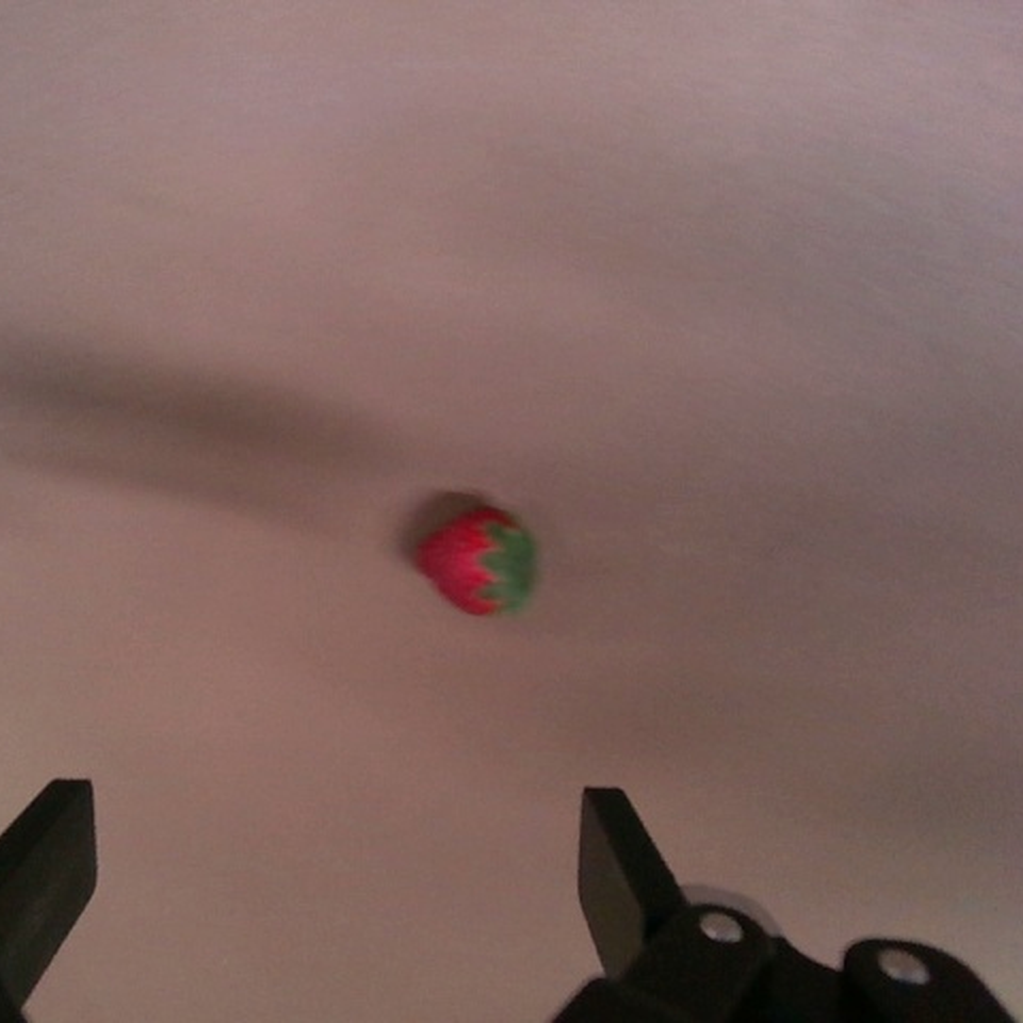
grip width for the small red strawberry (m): 0.029
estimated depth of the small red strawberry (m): 0.225
